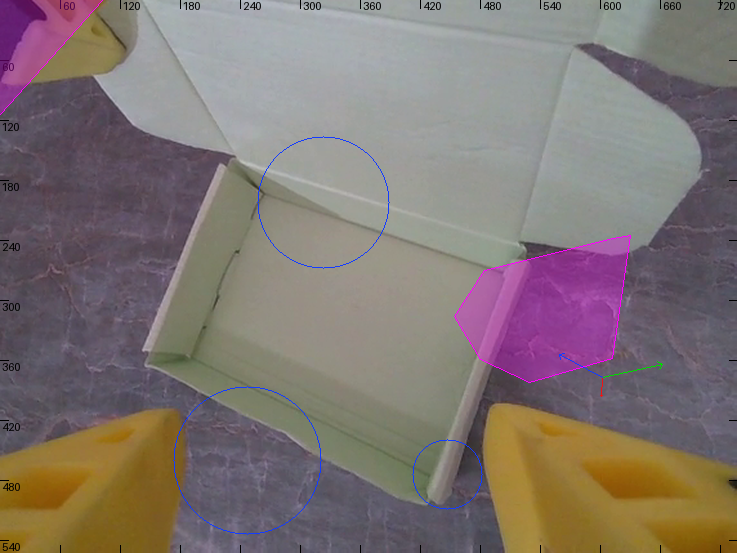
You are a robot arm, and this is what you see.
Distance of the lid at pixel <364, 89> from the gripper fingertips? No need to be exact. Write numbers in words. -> One hundred two millimetres
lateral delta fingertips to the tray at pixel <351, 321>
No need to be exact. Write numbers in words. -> Right ten millimetres
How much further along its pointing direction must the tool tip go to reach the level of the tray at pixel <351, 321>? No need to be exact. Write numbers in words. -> One hundred forty-two millimetres
